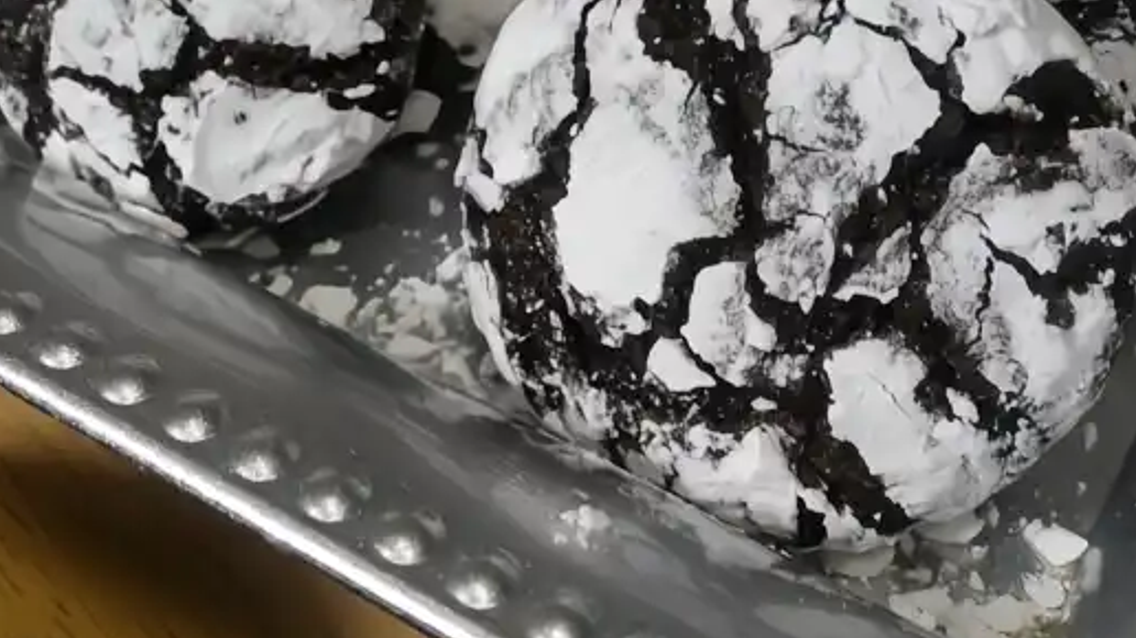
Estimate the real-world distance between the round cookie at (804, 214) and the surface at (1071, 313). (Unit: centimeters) roughly 2.4 centimeters
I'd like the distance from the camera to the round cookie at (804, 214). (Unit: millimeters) roughly 220 millimeters
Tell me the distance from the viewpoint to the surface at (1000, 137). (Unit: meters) roughly 0.222 meters
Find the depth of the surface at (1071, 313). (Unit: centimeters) roughly 22.2 centimeters
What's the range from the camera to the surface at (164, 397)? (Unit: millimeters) roughly 231 millimeters
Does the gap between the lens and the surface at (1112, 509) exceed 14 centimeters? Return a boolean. true
